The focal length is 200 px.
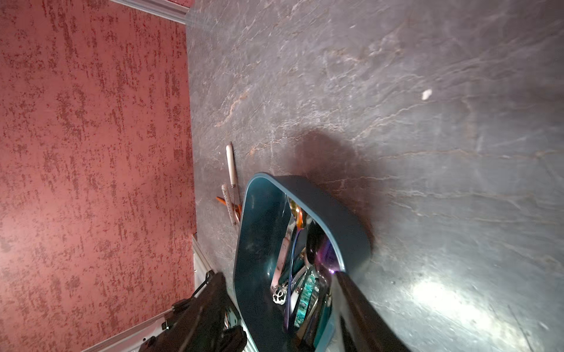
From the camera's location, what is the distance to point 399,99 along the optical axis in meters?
0.171

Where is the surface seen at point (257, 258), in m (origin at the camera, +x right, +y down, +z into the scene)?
(-0.036, 0.137, 0.337)

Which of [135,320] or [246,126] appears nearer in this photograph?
[246,126]

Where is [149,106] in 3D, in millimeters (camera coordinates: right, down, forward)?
(-409, -196, 630)

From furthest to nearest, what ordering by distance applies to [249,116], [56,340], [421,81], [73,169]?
1. [56,340]
2. [73,169]
3. [249,116]
4. [421,81]

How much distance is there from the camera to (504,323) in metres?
0.135

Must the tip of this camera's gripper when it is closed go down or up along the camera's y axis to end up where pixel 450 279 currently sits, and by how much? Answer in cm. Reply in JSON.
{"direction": "down", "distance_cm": 2.8}

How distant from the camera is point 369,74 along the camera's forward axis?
18.9cm

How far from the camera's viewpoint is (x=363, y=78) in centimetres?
19.3

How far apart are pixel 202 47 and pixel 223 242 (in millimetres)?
484

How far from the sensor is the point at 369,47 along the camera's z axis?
18.6cm

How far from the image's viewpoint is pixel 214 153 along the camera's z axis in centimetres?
52.0

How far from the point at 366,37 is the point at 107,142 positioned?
2.333 feet

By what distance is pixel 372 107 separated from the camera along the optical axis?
189mm

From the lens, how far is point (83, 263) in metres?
0.609

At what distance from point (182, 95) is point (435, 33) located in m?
0.709

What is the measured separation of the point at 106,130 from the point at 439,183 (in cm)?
76.8

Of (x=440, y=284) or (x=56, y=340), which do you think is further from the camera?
(x=56, y=340)

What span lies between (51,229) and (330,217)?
0.781 meters

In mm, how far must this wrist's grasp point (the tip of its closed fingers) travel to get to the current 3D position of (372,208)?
141

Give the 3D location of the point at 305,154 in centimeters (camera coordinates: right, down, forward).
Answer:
(3.6, -2.2, 26.4)

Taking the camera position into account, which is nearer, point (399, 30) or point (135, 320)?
point (399, 30)

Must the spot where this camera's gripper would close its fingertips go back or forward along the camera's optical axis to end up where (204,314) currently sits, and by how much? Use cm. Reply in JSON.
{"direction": "back", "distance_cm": 2.6}

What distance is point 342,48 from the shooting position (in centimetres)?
20.8

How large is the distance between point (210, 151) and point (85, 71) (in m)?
0.386

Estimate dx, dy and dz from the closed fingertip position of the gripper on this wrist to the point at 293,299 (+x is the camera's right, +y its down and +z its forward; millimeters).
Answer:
(21, 122, 192)

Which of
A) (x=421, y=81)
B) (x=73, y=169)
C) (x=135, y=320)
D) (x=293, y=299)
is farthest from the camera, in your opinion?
(x=135, y=320)
